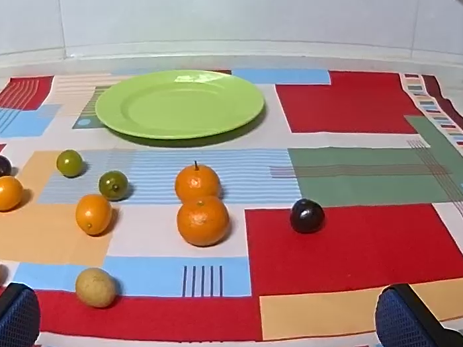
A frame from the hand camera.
To grasp the whole orange at pixel (204, 221), the gripper must open about 4.0 cm.
Seen from the camera, of the lime-green plate at pixel (163, 105) and the dark purple round fruit at pixel (307, 215) the further one is the lime-green plate.
